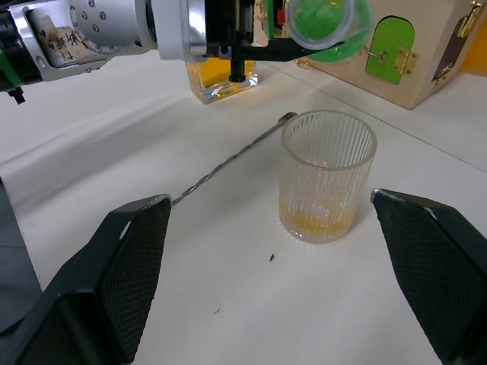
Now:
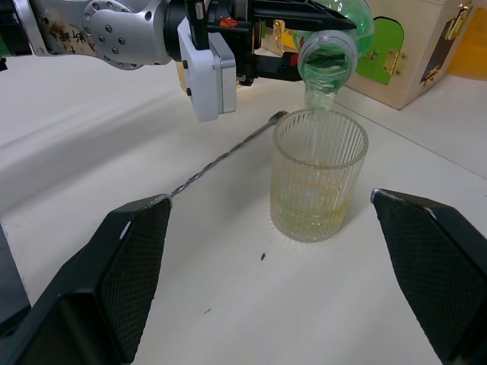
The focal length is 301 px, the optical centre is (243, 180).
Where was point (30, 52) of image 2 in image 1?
moved
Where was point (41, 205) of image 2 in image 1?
[55, 207]
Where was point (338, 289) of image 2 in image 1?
[347, 291]
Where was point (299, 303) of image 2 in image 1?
[308, 305]
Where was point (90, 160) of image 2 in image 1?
[102, 163]
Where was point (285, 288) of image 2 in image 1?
[294, 289]
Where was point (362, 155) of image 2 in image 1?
[371, 156]
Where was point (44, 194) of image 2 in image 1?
[58, 195]
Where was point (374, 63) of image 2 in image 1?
[384, 63]
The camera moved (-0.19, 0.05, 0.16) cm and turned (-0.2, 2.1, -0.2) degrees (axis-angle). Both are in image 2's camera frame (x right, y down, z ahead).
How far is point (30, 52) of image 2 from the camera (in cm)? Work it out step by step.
In image 1: it moved, so can't triangulate
Depth by eye ≈ 23.5 cm
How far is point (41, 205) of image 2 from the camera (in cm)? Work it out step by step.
In image 1: (55, 207)
Lens distortion: small
Corrected for the turn = (55, 207) rotated by (0.2, -2.1, 0.2) degrees = (39, 206)
Parallax in x = 39 - 41 = -2 px, too small to triangulate
Depth by eye ≈ 29.4 cm
